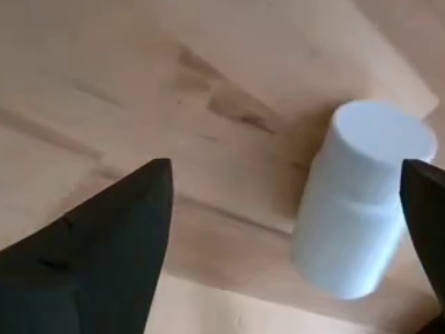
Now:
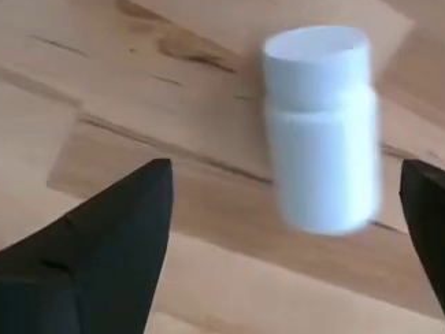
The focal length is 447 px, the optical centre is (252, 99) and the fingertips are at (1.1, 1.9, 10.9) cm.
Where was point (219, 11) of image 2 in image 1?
[281, 76]
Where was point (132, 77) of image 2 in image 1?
[170, 132]
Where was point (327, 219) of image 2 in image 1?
[335, 288]
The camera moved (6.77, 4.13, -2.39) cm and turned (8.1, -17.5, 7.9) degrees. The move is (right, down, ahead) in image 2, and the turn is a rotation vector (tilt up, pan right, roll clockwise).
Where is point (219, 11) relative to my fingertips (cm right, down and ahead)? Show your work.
Same point in image 1: (281, 76)
Lens distortion: small
Corrected for the turn = (281, 76) rotated by (-8.1, 17.5, -7.9) degrees = (426, 126)
Disparity in x = 426 − 219 = 207 px
Pixels from centre = 426 − 252 = 174 px
Depth = (focal length × move right − pixels from centre × move ahead) ÷ disparity = (447 × 6.77 − 174 × (-2.39)) ÷ 207 = (3026.19 − (-415.86)) ÷ 207 = 3442.05 ÷ 207 = 16.6 cm
Right of the camera = (x − centre x) × depth ÷ focal length = (219 − 252) × 16.6 ÷ 447 = -1.2 cm
Down from the camera = (y − centre y) × depth ÷ focal length = (11 − 99) × 16.6 ÷ 447 = -3.3 cm
Offset = (right, down, depth) − fingertips = (-1.2, -3.3, 16.6) − (1.1, 1.9, 10.9) = (-2.3, -5.2, 5.7) cm
Is that point where the fingertips would close? no
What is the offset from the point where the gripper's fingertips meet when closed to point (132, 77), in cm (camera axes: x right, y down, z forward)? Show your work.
Same point in image 1: (170, 132)
Lens distortion: small
Corrected for the turn = (170, 132) rotated by (-8.1, 17.5, -7.9) degrees = (317, 198)
Disparity in x = 317 − 132 = 185 px
Pixels from centre = 317 − 252 = 65 px
Depth = (focal length × move right − pixels from centre × move ahead) ÷ disparity = (447 × 6.77 − 65 × (-2.39)) ÷ 185 = (3026.19 − (-155.35)) ÷ 185 = 3181.54 ÷ 185 = 17.2 cm
Right of the camera = (x − centre x) × depth ÷ focal length = (132 − 252) × 17.2 ÷ 447 = -4.6 cm
Down from the camera = (y − centre y) × depth ÷ focal length = (77 − 99) × 17.2 ÷ 447 = -0.8 cm
Offset = (right, down, depth) − fingertips = (-4.6, -0.8, 17.2) − (1.1, 1.9, 10.9) = (-5.7, -2.7, 6.3) cm
Is that point where the fingertips would close? no
